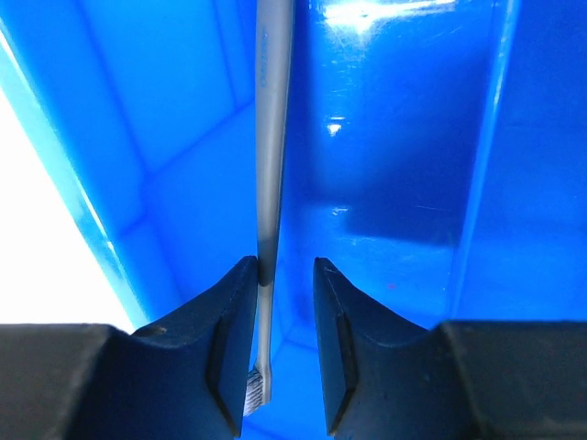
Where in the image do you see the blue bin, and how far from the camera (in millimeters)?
(404, 192), 138 millimeters

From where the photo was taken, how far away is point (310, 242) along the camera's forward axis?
171 millimetres

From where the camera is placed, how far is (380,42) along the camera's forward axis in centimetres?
11.2

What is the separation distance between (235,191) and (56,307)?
368 mm

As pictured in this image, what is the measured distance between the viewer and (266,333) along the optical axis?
0.479 feet

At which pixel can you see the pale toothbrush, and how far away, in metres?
[272, 137], 0.112 metres

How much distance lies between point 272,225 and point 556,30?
97 millimetres

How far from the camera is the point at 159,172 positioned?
0.097 m

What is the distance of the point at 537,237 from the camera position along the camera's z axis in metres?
0.126

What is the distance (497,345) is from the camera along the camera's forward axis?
0.032 meters

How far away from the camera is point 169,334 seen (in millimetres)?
71

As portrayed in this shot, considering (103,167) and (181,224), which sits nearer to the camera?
(103,167)

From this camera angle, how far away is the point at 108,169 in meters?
0.084

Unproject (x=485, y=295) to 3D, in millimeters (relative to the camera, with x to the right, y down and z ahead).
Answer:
(80, 32, 148)

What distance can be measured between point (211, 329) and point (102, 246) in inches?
1.59

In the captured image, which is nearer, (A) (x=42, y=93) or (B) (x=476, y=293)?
(A) (x=42, y=93)

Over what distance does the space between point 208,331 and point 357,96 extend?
0.093 m

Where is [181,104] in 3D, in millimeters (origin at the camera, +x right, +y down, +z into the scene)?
(-30, -31, 97)

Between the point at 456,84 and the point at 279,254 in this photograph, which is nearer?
the point at 456,84
